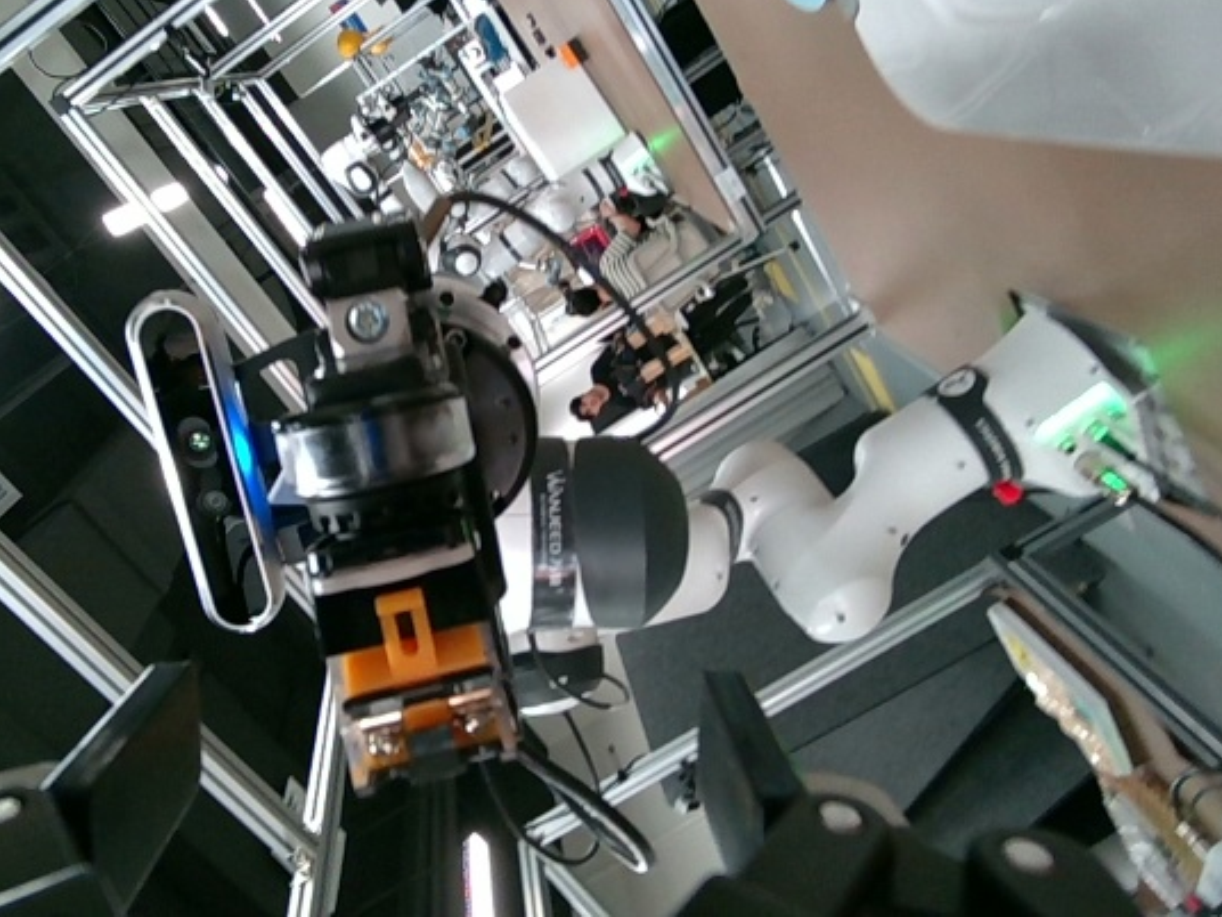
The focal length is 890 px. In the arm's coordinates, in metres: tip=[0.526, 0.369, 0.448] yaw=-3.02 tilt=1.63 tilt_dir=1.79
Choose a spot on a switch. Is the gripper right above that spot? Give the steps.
Switch: pixel (418, 701)
Where the gripper would land: right of the image
Offset right in the image ≈ 0.006 m (as if seen from straight overhead; perspective puts the point's pixel left of the landing spot)
Offset up in the image ≈ -0.017 m
Image right, in the arm's axes = (cos(yaw), sin(yaw)) = (cos(-3.02), sin(-3.02)) = (-0.993, -0.121)
Image up, in the arm's axes = (-sin(yaw), cos(yaw)) = (0.121, -0.993)
Move = offset right × image right + offset up × image up = 0.006 × (-0.993, -0.121) + (-0.017) × (0.121, -0.993) = (-0.008, 0.016) m
Target = tip + move = (0.526, 0.369) + (-0.008, 0.016) = (0.518, 0.385) m
Length of the move = √((-0.008)² + 0.016²) = 0.018 m
Lined up (within 0.02 m)? 0.018 < 0.02, so yes
